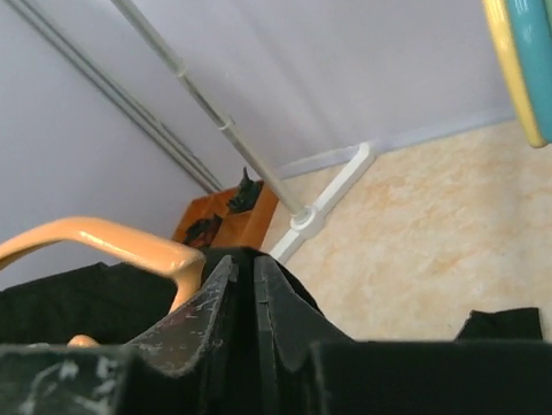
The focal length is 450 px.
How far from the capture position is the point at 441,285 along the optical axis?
0.581 m

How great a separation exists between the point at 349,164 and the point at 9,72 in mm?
650

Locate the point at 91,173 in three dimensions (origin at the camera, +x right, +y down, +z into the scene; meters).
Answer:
(-0.379, -0.071, 0.906)

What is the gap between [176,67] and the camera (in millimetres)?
606

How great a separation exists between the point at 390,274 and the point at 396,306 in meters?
0.054

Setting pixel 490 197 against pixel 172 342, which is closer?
pixel 172 342

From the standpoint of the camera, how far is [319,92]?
82.8 centimetres

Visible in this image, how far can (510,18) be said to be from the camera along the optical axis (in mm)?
174

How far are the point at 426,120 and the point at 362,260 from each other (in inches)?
11.19

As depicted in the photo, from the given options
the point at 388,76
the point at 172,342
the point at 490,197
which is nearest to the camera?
the point at 172,342

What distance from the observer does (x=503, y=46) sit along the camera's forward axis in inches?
7.12

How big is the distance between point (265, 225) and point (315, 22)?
1.269ft

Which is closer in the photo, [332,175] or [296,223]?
[296,223]

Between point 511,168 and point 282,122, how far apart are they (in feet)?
1.449

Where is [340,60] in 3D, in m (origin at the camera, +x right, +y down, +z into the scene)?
(0.108, -0.247, 0.759)

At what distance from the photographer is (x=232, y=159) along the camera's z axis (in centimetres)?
105.6

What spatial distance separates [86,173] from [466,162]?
0.706m

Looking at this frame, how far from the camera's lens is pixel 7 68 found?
31.53 inches

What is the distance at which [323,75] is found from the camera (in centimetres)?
79.5

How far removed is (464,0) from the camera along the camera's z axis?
0.621 m

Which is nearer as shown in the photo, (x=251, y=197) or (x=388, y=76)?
(x=388, y=76)

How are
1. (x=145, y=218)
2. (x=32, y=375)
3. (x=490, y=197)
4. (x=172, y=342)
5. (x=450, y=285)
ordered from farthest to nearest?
(x=145, y=218) > (x=490, y=197) > (x=450, y=285) > (x=172, y=342) > (x=32, y=375)

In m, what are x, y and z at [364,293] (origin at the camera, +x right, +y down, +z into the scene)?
(0.126, 0.123, 0.649)
